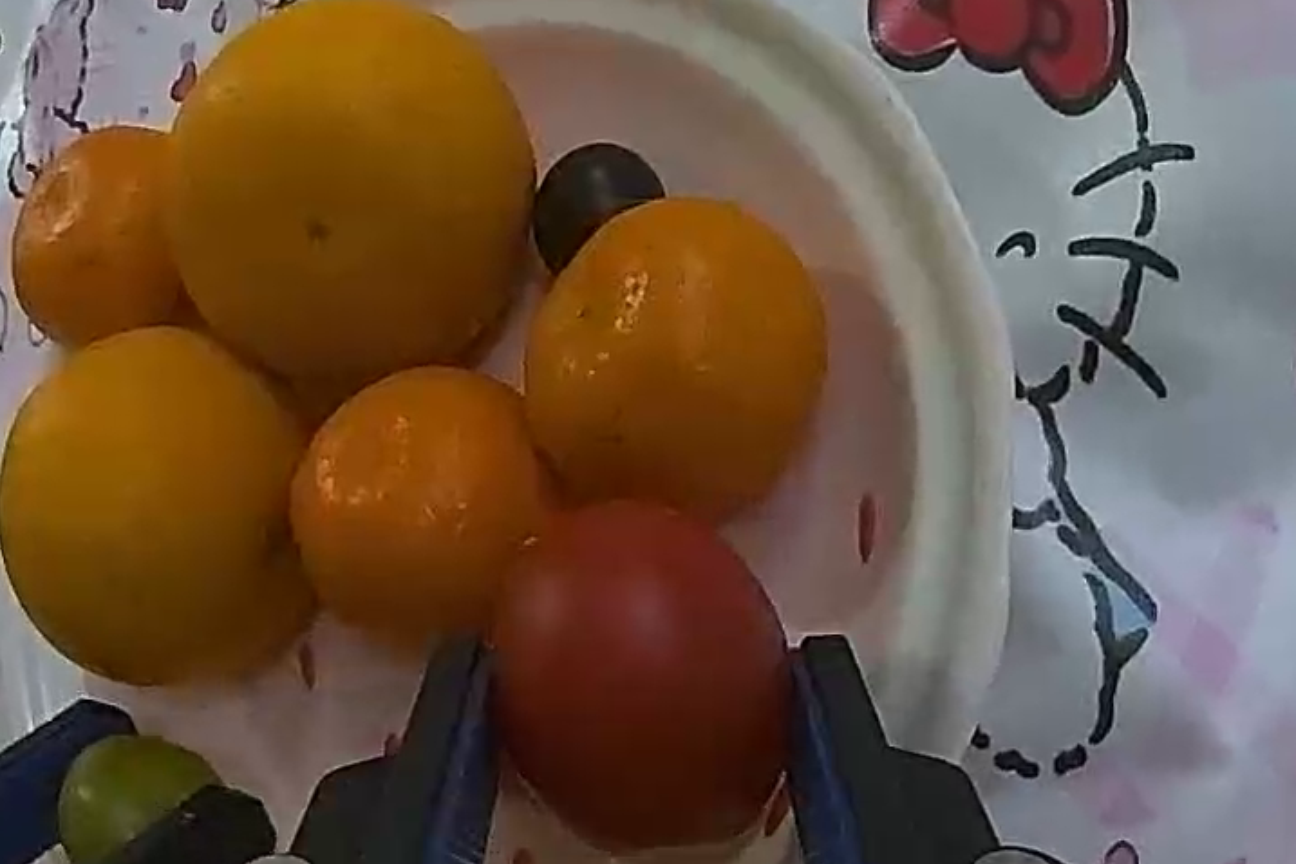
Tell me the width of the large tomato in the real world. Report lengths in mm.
Roughly 30 mm.
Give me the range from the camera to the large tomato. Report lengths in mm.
Roughly 110 mm.
